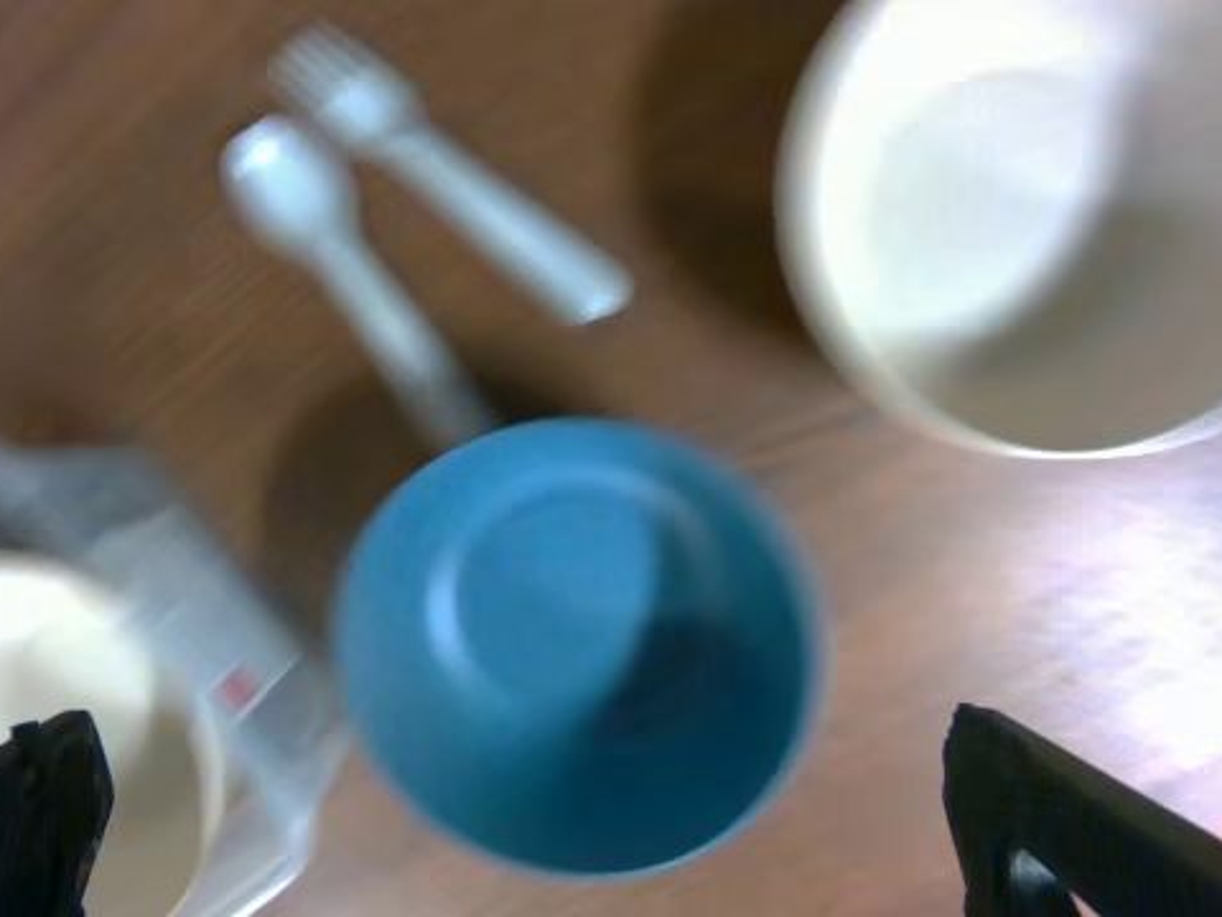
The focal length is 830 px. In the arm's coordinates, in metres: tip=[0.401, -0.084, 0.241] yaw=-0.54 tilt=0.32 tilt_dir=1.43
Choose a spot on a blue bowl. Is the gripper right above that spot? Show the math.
Blue bowl: at (581, 638)
Going straight down, the gripper lands at: (583, 463)
Gap right in the picture ≈ 0.000 m
Gap up in the picture ≈ -0.077 m
Picture right, in the arm's axes = (cos(yaw), sin(yaw)) = (cos(-0.54), sin(-0.54)) = (0.858, -0.514)
Picture up, in the arm's axes = (-sin(yaw), cos(yaw)) = (0.514, 0.858)
Move = gap right * picture right + gap up * picture up = 0.000 * (0.858, -0.514) + (-0.077) * (0.514, 0.858) = (-0.040, -0.066) m
New position = tip + move = (0.401, -0.084) + (-0.040, -0.066) = (0.361, -0.150) m
Length of the move = sqrt((-0.040)^2 + (-0.066)^2) = 0.077 m
Lined up (within 0.02 m)? 0.077 >= 0.02, so no
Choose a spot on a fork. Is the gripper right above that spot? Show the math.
Fork: at (334, 80)
Going straight down, the gripper lands at: (583, 463)
Gap right in the picture ≈ -0.101 m
Gap up in the picture ≈ 0.149 m
Picture right, in the arm's axes = (cos(yaw), sin(yaw)) = (cos(-0.54), sin(-0.54)) = (0.858, -0.514)
Picture up, in the arm's axes = (-sin(yaw), cos(yaw)) = (0.514, 0.858)
Move = gap right * picture right + gap up * picture up = -0.101 * (0.858, -0.514) + 0.149 * (0.514, 0.858) = (-0.010, 0.180) m
New position = tip + move = (0.401, -0.084) + (-0.010, 0.180) = (0.391, 0.096) m
Length of the move = sqrt((-0.010)^2 + 0.180^2) = 0.180 m
Lined up (within 0.02 m)? 0.180 >= 0.02, so no
